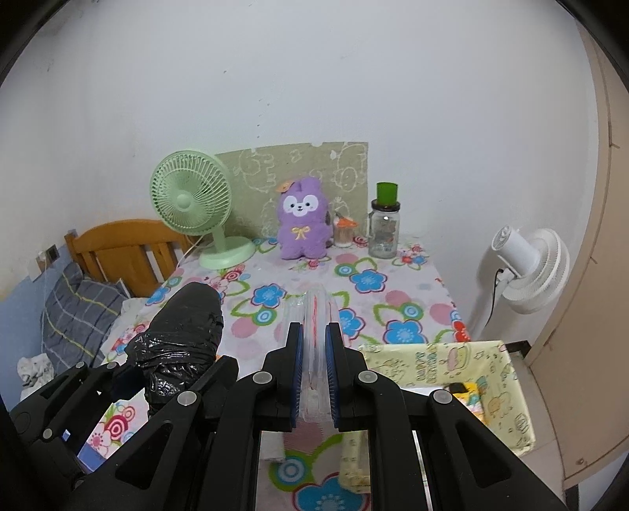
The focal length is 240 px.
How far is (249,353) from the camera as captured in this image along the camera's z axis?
0.37m

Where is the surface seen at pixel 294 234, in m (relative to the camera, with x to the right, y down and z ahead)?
(-0.044, -0.086, 0.596)

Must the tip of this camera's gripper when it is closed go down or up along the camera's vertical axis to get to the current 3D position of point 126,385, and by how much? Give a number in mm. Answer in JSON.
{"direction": "down", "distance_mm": 24}

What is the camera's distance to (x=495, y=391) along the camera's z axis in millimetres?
202

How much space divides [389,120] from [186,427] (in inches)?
27.40

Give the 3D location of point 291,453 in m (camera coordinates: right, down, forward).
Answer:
(-0.026, 0.223, 0.231)

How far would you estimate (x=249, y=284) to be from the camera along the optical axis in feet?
1.78

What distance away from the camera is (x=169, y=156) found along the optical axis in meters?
0.42

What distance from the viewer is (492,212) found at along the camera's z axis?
2.026ft

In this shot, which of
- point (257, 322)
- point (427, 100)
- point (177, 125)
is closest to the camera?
point (257, 322)

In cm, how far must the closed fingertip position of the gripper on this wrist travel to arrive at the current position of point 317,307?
2.3

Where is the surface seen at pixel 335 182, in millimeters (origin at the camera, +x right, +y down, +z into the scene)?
(64, -244, 646)

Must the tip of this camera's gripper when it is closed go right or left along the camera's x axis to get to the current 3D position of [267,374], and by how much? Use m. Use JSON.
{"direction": "left", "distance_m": 0.017}

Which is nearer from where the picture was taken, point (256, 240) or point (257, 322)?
point (257, 322)

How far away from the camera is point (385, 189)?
0.52 m

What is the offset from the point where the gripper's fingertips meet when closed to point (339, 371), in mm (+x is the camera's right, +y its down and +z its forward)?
(9, 0, -48)

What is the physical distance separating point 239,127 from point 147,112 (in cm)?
36.3

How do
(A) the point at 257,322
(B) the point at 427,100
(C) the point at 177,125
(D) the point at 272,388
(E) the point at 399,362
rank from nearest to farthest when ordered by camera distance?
(D) the point at 272,388
(E) the point at 399,362
(A) the point at 257,322
(B) the point at 427,100
(C) the point at 177,125

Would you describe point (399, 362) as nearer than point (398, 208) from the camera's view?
Yes

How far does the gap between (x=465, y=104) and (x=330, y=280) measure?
63.2cm

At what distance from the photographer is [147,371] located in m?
0.10

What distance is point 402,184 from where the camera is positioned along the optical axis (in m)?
0.62

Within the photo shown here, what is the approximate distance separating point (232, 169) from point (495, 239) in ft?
2.69

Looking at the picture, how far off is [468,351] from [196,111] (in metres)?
0.83

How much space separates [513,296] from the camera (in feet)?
1.79

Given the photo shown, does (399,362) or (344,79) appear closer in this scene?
(399,362)

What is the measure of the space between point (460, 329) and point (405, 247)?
12.55 inches
